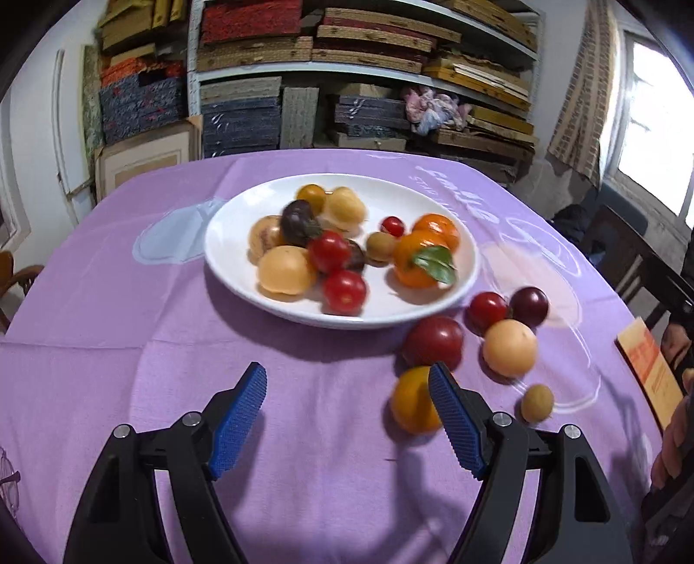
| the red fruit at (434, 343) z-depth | 14.7 cm. |
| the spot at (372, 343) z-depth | 18.4 cm. |
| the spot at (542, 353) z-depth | 18.6 cm. |
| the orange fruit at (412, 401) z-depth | 12.3 cm. |
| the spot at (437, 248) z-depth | 18.7 cm. |
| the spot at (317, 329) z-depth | 18.9 cm. |
